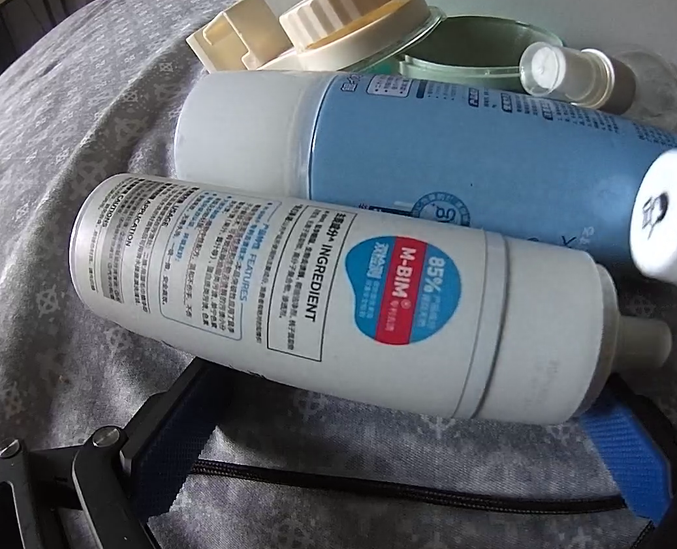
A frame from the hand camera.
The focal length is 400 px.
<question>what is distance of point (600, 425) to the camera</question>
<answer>about 0.077 metres</answer>
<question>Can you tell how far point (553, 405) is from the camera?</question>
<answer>about 0.064 metres</answer>
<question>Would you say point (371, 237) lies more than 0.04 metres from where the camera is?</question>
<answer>yes</answer>
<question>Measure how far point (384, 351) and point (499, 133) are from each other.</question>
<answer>about 0.054 metres</answer>
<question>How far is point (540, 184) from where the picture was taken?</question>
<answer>about 0.078 metres</answer>
